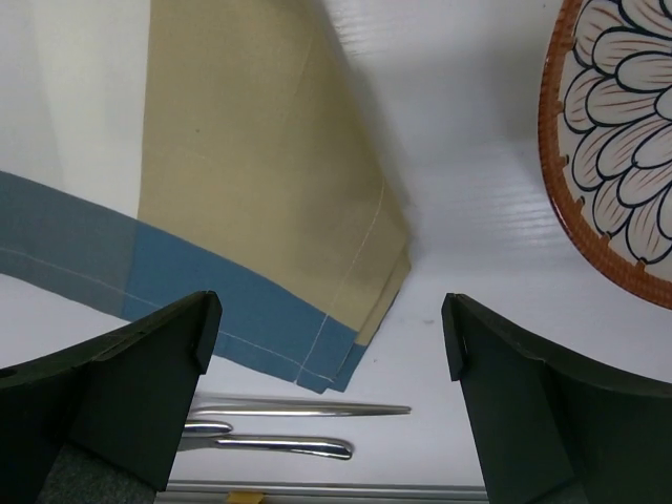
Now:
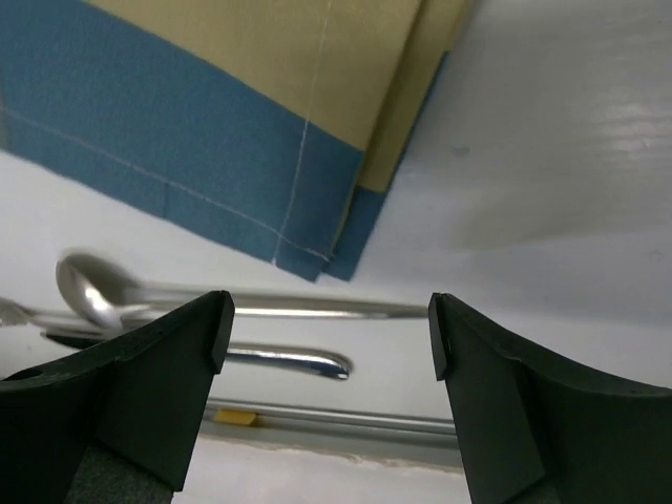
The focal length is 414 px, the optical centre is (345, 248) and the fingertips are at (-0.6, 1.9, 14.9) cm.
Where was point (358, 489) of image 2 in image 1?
out of view
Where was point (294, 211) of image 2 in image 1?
[313, 354]
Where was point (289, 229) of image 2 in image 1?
[308, 363]
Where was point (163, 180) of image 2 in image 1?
[227, 334]
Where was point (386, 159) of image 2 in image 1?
[369, 331]
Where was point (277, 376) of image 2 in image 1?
[289, 459]
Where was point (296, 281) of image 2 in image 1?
[310, 393]
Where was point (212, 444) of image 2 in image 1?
out of view
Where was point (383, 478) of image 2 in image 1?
out of view
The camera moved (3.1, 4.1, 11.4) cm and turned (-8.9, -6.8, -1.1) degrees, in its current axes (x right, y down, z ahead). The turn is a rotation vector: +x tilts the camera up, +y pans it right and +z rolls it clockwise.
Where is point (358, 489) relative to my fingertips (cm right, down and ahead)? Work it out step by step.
Same point in image 1: out of view, so can't triangulate
Estimated depth ≈ 31.1 cm
Right of the camera ≈ 1.0 cm
Down from the camera ≈ 18.3 cm
Offset = (right, down, depth) - fingertips = (1.0, 18.3, 31.1) - (-0.6, 1.9, 14.9) = (1.6, 16.4, 16.2) cm
Between the fingers? no
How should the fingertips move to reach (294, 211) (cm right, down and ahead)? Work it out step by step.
Same point in image 1: (313, 354)
Lens distortion: small
Corrected for the turn = (313, 354) rotated by (8.9, 6.8, 1.1) degrees = (361, 287)
Shift in y = 287 - 211 = 76 px
Pixels from centre = 287 - 248 = 39 px
Depth = (focal length * move down - pixels from centre * move ahead) / shift = (414 * 4.1 - 39 * 11.4) / 76 = (1697.4 - 444.6) / 76 = 1252.8 / 76 = 16.5 cm
Right of the camera = (x - centre x) * depth / focal length = (294 - 345) * 16.5 / 414 = -2.0 cm
Down from the camera = (y - centre y) * depth / focal length = (211 - 248) * 16.5 / 414 = -1.5 cm
Offset = (right, down, depth) - fingertips = (-2.0, -1.5, 16.5) - (-0.6, 1.9, 14.9) = (-1.4, -3.4, 1.6) cm
Between the fingers? no
